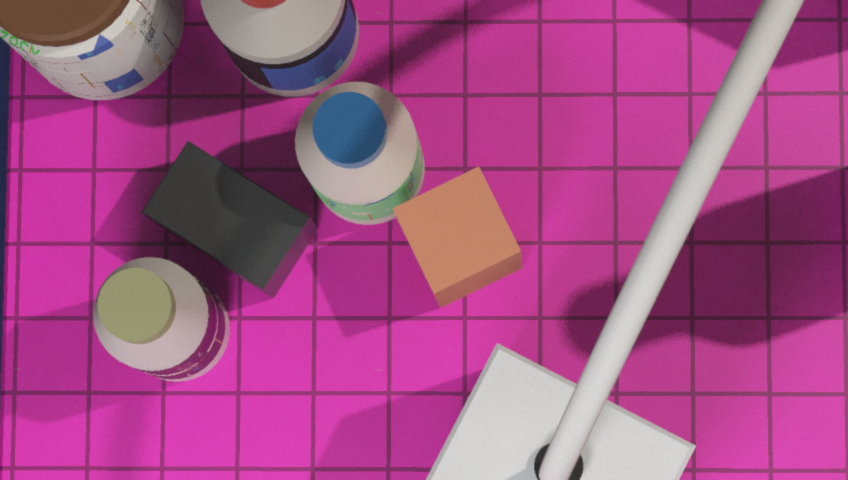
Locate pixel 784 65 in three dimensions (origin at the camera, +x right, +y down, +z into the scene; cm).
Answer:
(16.3, -7.9, 106.0)

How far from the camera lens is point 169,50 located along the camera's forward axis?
1.055m

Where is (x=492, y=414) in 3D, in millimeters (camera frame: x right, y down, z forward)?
(28, 70, 939)

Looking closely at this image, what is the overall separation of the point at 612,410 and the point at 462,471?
0.065m

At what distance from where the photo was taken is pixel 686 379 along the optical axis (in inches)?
41.10

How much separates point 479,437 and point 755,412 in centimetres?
16.2

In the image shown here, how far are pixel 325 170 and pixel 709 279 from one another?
19.0cm

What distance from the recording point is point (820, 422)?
103.8cm

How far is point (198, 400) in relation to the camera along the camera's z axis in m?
1.054

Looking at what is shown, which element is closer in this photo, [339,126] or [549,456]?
[549,456]

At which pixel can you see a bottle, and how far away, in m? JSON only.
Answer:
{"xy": [360, 152], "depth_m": 0.955}

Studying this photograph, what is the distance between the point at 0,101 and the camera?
6.667 feet

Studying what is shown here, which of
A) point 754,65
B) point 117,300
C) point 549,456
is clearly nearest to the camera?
point 754,65

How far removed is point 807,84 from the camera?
3.471 ft

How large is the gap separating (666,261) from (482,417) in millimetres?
214

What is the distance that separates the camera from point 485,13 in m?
1.070

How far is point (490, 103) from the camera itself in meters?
1.064

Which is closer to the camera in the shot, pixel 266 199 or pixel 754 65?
pixel 754 65
